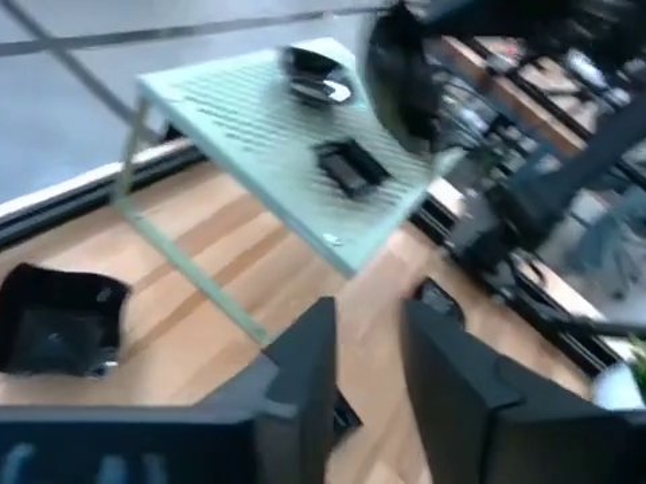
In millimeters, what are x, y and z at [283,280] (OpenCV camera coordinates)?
(-44, 43, 487)

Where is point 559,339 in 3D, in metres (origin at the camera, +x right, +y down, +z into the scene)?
(0.356, 0.147, 0.641)

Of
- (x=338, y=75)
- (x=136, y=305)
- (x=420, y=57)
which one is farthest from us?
(x=338, y=75)

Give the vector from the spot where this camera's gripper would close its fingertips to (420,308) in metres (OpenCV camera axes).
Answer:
(0.008, -0.005, -0.011)

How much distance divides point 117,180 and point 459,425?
435 mm

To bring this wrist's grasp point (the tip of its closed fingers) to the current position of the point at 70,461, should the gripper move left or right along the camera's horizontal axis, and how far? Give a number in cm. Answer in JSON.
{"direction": "left", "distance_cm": 3.4}

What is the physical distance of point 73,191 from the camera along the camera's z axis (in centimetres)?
41.3

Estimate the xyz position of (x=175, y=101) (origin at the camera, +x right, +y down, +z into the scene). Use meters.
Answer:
(-0.116, -0.111, 0.349)

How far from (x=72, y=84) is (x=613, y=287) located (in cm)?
317.7

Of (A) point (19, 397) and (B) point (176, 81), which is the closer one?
(A) point (19, 397)

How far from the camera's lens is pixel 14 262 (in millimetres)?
367

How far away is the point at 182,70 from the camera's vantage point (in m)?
0.38

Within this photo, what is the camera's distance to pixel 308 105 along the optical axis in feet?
1.43

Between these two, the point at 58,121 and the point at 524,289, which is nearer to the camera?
the point at 524,289

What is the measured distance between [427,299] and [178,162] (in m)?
0.34

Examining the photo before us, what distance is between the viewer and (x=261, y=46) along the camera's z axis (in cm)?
272.2

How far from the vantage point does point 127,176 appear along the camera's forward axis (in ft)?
1.41

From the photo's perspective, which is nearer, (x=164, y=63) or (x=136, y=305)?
(x=136, y=305)

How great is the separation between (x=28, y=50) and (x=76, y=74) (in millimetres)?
189

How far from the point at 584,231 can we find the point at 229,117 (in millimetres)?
2957

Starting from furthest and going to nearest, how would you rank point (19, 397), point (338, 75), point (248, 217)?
point (248, 217)
point (338, 75)
point (19, 397)

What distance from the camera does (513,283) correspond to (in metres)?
0.65

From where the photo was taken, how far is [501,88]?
1.47 m

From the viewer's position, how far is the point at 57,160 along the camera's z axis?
1503 millimetres

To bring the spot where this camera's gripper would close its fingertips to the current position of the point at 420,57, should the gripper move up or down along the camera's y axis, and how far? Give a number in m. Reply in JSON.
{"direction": "up", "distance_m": 0.135}

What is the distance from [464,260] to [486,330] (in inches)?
4.34

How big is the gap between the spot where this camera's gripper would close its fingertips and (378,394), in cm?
37.1
